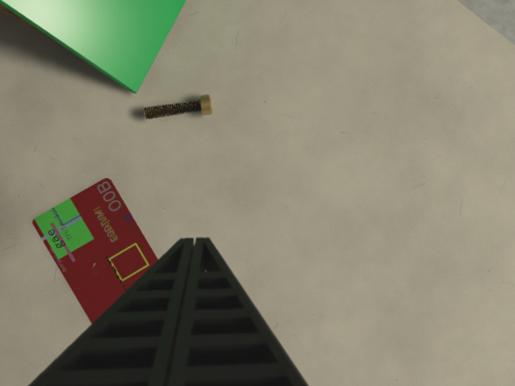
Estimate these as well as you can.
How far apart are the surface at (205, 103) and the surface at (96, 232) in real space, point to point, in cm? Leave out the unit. 10
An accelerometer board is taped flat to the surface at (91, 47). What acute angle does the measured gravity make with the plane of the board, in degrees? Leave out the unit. 48
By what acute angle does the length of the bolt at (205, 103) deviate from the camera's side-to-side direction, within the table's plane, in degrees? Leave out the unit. 9
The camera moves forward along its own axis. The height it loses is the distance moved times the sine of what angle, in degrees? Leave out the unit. 83
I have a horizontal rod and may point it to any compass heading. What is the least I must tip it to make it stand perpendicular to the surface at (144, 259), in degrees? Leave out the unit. 90
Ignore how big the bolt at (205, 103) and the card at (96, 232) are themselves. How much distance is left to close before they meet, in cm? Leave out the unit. 4
